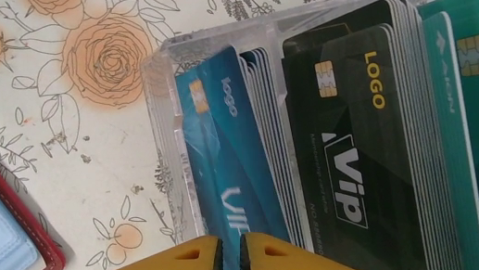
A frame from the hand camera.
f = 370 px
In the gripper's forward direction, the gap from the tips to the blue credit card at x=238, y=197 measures 0.8 in.
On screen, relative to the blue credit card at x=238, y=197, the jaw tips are lower.
